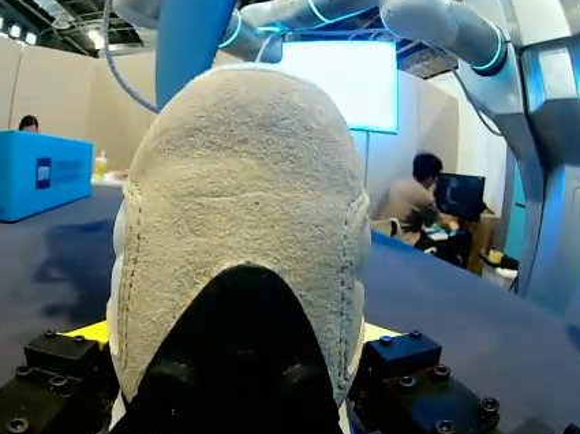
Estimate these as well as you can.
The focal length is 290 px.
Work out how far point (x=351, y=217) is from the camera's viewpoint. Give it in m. 0.07 m
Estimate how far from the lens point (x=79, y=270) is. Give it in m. 0.20 m
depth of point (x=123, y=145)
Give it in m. 2.20 m
